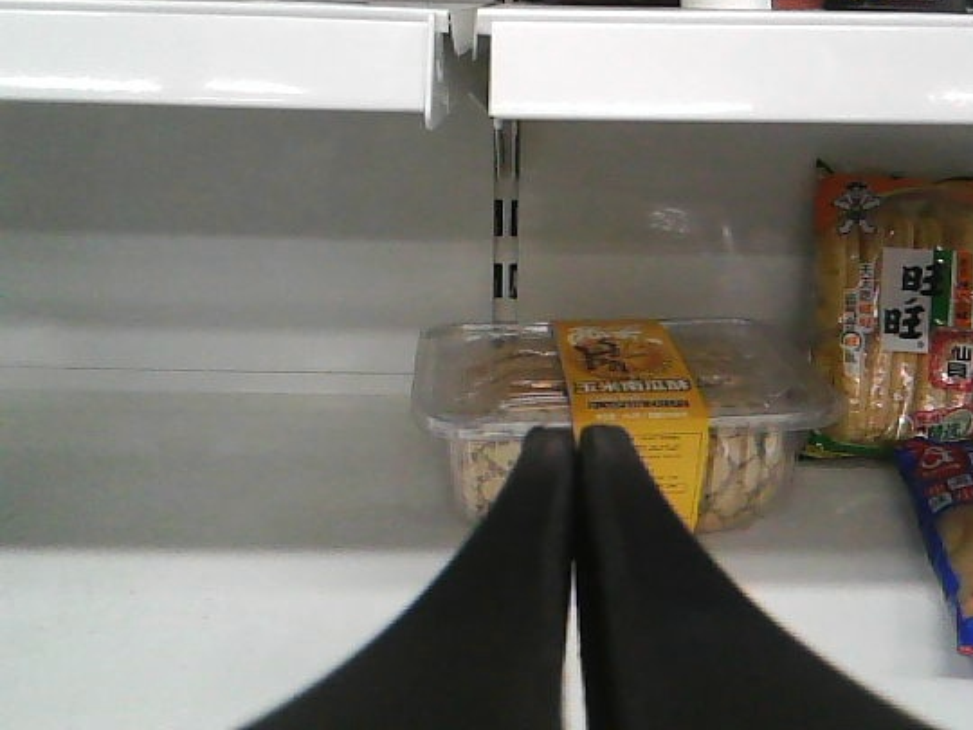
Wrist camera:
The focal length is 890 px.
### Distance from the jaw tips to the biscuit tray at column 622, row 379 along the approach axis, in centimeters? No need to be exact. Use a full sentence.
Projected onto the approach axis, the distance from the fingertips to the biscuit tray at column 622, row 379 comes to 35 cm.

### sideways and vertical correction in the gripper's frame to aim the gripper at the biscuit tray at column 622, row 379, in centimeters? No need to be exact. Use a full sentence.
The in-plane displacement from the gripper axis to the biscuit tray at column 622, row 379 amounts to 3 cm to the right and 17 cm down.

